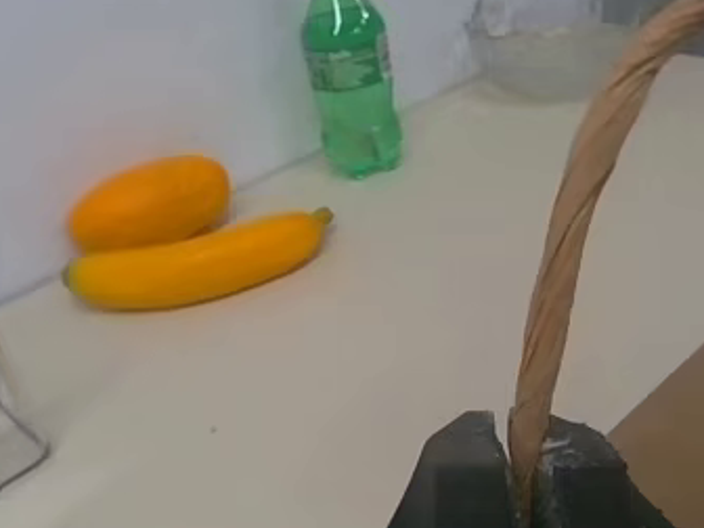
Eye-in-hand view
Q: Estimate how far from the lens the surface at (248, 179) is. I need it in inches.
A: 26.5
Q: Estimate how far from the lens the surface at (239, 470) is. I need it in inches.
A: 14.7
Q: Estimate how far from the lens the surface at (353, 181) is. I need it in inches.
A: 25.7
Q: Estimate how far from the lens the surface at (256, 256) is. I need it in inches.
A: 20.5
